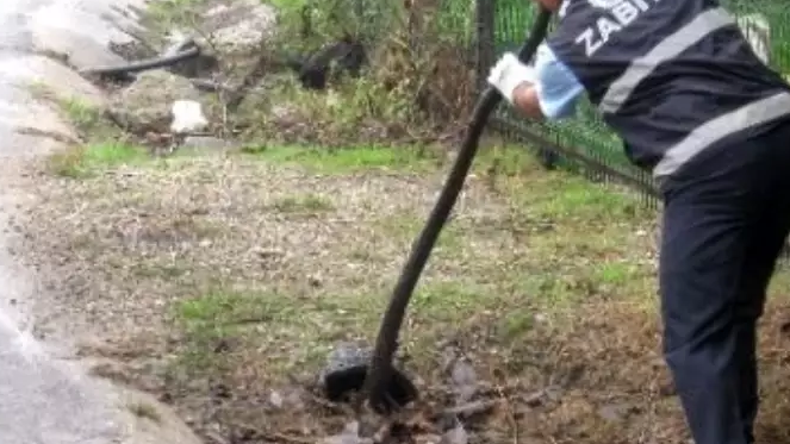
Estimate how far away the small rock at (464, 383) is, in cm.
607.0
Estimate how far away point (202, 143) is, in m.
10.211
